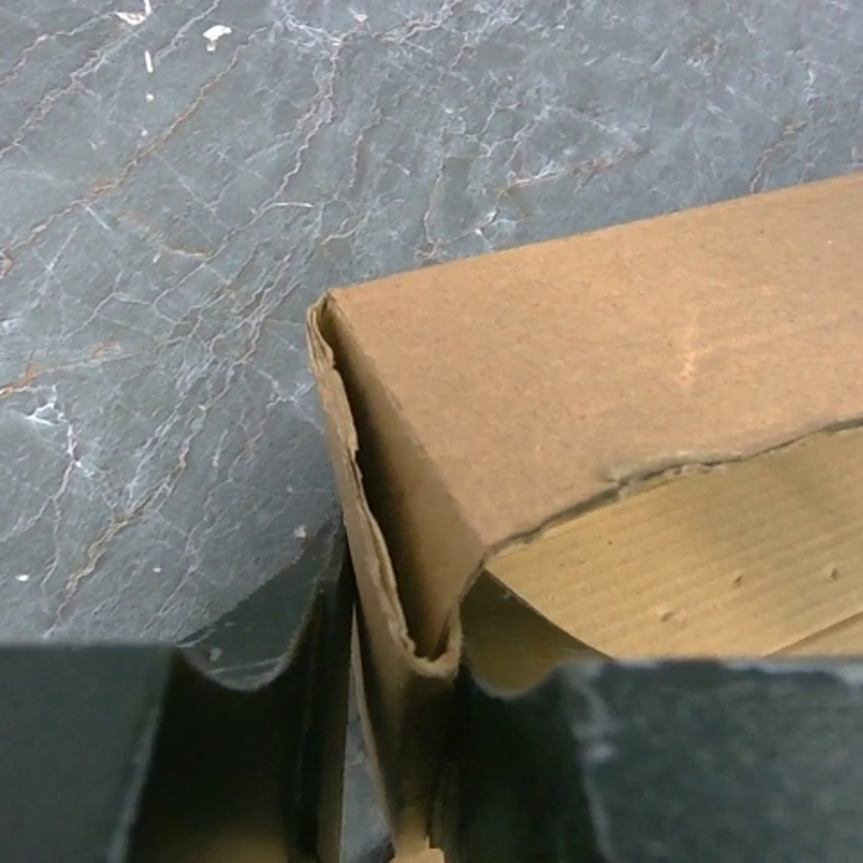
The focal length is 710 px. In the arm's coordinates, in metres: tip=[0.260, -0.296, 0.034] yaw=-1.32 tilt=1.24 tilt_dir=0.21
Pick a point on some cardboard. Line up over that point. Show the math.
Cardboard: at (666, 435)
Where the gripper would land: (384, 525)
Offset right in the picture ≈ 0.024 m
Offset up in the picture ≈ -0.008 m, after correcting for the viewing angle (in raw pixels, the point is above the landing spot)
Picture right, in the arm's axes = (cos(yaw), sin(yaw)) = (cos(-1.32), sin(-1.32)) = (0.248, -0.969)
Picture up, in the arm's axes = (-sin(yaw), cos(yaw)) = (0.969, 0.248)
Move = offset right × picture right + offset up × picture up = 0.024 × (0.248, -0.969) + (-0.008) × (0.969, 0.248) = (-0.002, -0.025) m
Goal = tip + move = (0.260, -0.296) + (-0.002, -0.025) = (0.258, -0.321) m
Distance to move = √((-0.002)² + (-0.025)²) = 0.025 m
Lined up already (within 0.02 m)? 0.025 ≥ 0.02, so no
